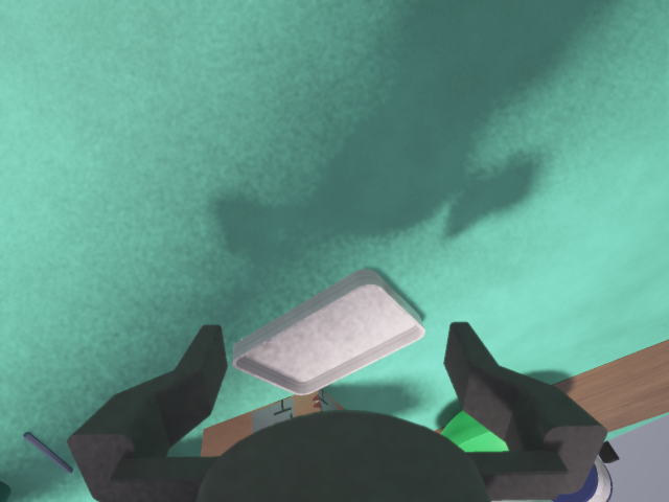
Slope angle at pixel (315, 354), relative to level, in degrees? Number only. 0
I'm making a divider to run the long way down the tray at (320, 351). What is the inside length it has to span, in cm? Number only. 9.2
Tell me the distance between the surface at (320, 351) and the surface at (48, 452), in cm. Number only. 20.6
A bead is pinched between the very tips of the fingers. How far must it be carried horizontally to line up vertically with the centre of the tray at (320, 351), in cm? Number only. 6.8
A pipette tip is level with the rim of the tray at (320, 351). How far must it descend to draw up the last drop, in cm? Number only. 0.8
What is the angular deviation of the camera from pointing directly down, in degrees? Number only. 45
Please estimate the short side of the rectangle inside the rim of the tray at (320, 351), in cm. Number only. 6.3
